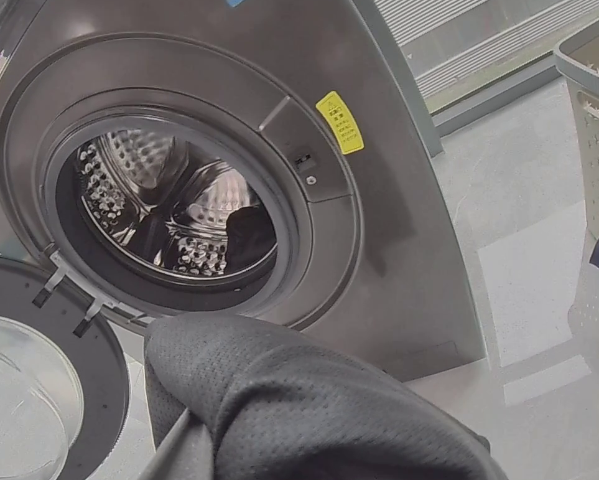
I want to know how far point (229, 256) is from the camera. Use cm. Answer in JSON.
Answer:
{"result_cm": 57.1}
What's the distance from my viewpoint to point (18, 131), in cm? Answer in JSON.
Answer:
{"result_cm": 25.5}
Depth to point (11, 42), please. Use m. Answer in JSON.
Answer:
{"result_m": 0.185}
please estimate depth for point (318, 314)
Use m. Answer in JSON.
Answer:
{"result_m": 0.423}
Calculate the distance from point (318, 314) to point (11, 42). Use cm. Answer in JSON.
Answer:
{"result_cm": 45.9}
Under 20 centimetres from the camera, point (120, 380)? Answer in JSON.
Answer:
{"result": false}
